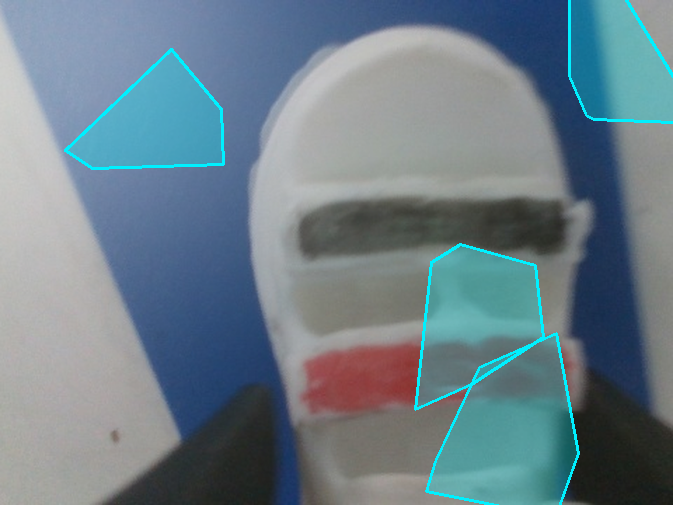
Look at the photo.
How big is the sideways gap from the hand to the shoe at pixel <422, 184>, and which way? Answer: 0.3 cm left
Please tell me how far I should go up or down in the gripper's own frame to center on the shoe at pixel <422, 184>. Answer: 4.5 cm up
